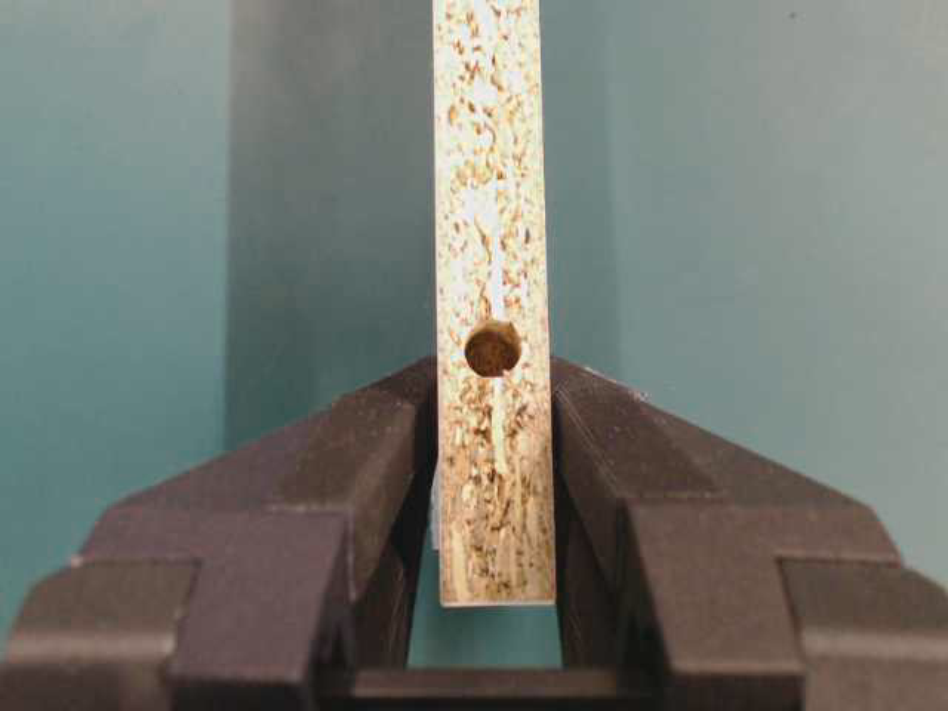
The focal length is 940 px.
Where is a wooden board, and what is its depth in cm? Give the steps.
Pixel: (495, 467)
Opposite edges: (437, 303), (546, 301)
Size in pixels = sqrt((546 - 437)**2 + (303 - 301)**2) = 109 px
True size ~ 1.5 cm
Depth = focal length * true size / size in pixels = 940 * 1.5 / 109 = 12.9 cm
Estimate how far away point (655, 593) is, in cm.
6.5
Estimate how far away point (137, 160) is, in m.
0.183
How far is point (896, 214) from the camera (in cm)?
18.4
